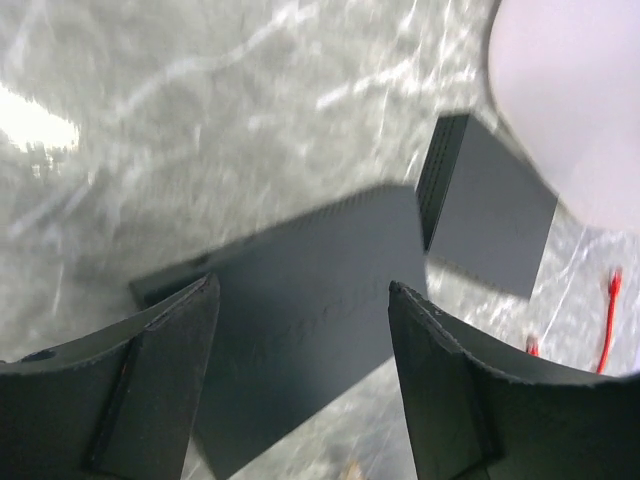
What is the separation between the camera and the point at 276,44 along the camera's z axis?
193 mm

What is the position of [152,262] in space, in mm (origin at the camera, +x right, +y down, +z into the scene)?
(-73, 9, 171)

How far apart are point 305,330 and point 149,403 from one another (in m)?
0.111

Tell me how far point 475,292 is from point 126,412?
308mm

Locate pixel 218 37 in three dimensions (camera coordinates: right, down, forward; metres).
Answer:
(-0.045, -0.093, 0.176)

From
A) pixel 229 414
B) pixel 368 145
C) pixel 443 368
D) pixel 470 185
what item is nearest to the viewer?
pixel 443 368

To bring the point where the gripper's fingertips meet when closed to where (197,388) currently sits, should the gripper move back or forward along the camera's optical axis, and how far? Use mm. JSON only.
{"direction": "back", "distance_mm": 25}

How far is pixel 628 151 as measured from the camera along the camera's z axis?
26.3cm

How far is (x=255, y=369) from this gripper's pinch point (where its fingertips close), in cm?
5.7

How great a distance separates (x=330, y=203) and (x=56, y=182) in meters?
0.133

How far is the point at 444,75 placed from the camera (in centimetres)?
27.2

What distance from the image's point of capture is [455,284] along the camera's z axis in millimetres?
314

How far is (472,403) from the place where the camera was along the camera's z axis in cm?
7.0

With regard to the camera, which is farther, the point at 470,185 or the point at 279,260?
the point at 470,185

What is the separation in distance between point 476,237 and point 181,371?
9.07 inches

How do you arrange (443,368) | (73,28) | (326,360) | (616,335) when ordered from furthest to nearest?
(616,335), (326,360), (73,28), (443,368)

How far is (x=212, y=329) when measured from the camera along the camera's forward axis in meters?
0.140

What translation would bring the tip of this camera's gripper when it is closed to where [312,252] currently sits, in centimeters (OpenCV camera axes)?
(0.3, -1.3, 4.2)

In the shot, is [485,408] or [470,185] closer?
[485,408]

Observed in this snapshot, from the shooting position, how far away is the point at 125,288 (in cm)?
16.6

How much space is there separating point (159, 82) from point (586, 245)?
508 millimetres

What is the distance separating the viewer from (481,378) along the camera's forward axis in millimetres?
66

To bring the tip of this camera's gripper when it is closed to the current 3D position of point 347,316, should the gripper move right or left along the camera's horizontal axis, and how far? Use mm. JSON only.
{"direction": "right", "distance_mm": 21}

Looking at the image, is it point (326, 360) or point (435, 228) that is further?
point (435, 228)

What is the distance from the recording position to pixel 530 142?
32.0 centimetres

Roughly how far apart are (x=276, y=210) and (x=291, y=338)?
6.6 cm

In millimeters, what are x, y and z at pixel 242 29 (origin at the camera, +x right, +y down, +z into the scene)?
(-36, -100, 181)
